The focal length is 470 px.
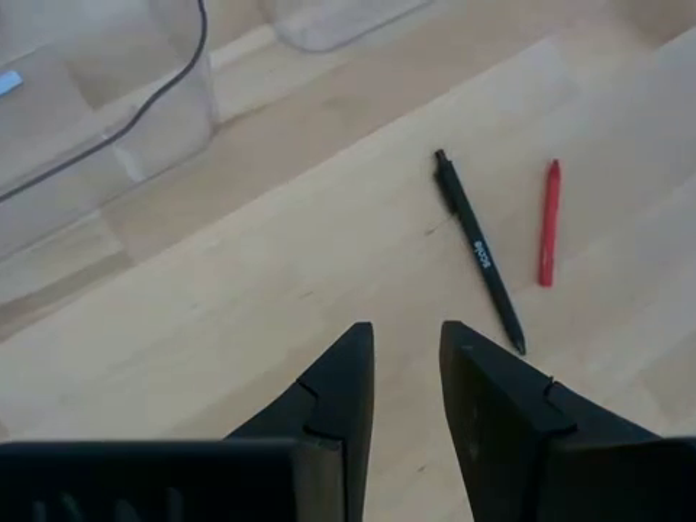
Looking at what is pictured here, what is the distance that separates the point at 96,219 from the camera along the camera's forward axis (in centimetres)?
28.5

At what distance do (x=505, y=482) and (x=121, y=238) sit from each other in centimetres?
27.4

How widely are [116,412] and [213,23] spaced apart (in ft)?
0.81

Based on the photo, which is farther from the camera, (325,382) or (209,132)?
(209,132)

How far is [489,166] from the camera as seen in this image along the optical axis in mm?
318

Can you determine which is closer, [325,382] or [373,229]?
[325,382]

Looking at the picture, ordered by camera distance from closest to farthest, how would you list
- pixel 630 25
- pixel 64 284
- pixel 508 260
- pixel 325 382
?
1. pixel 325 382
2. pixel 64 284
3. pixel 508 260
4. pixel 630 25

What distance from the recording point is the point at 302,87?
306mm

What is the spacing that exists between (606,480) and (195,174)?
0.29 m

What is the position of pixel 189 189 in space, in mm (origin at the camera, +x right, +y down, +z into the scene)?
(-98, -44, 293)

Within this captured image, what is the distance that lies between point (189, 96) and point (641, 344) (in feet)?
1.14

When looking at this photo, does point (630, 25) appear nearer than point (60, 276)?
No

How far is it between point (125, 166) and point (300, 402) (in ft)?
0.88

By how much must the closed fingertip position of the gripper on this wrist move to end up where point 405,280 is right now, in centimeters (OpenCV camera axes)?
(2.4, -0.7, 19.7)

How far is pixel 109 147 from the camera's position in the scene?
28.9cm

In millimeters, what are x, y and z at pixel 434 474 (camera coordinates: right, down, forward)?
(56, 138, 299)

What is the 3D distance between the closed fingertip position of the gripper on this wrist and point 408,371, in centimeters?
20.1

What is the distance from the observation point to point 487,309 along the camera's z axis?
0.31 meters

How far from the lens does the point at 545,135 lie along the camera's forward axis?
32.4 centimetres

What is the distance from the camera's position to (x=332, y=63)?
309 millimetres

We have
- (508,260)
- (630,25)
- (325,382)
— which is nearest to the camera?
(325,382)

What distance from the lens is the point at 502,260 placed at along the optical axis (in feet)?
1.03

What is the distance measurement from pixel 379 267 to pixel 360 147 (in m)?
0.08

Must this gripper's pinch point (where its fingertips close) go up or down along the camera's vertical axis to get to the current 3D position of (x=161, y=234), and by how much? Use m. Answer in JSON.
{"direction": "up", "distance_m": 0.037}

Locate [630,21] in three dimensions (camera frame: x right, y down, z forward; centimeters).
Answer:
(20.8, -17.7, 33.8)

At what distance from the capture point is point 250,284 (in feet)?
0.96

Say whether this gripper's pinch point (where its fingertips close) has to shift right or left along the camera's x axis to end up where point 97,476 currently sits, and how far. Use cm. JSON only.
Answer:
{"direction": "left", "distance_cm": 3.2}
